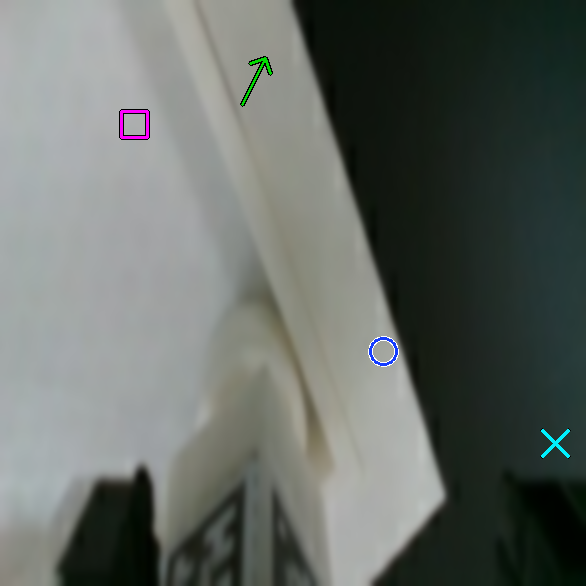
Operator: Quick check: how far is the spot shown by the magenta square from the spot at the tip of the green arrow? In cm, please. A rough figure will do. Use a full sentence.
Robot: A string stretched from the spot shown by the magenta square to the spot at the tip of the green arrow would measure 5 centimeters.
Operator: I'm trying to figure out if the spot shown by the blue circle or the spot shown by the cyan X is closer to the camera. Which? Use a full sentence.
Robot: In the depth comparison of the spot shown by the blue circle and the spot shown by the cyan X, the closer one is the spot shown by the blue circle.
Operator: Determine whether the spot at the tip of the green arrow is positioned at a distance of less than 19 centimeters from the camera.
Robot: yes
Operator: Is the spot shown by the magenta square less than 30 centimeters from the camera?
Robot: yes
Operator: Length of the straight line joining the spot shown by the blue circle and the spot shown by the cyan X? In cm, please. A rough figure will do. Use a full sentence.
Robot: The distance from the spot shown by the blue circle to the spot shown by the cyan X is 9 centimeters.
